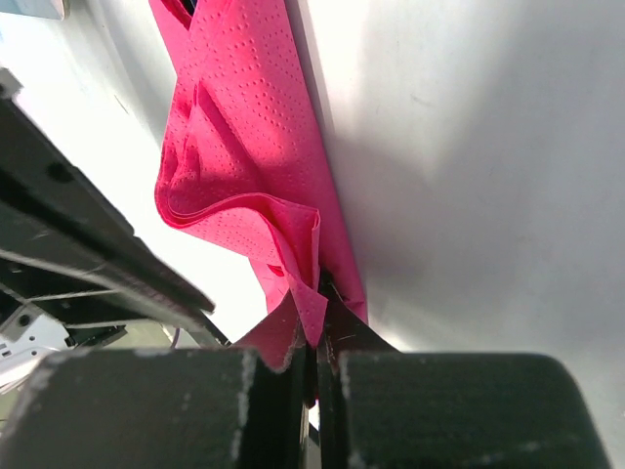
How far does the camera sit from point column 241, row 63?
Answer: 11.3 cm
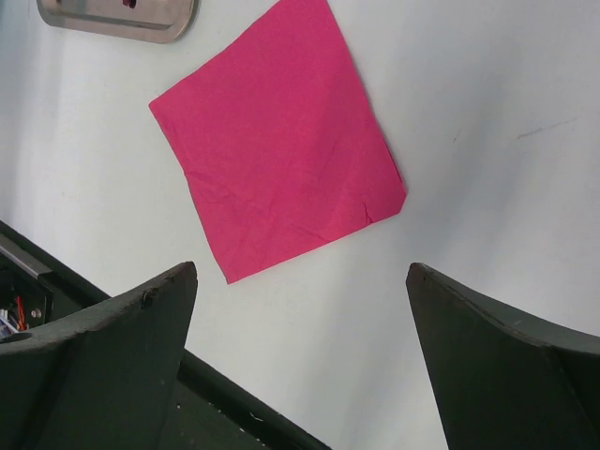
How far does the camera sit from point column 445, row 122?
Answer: 25.6 cm
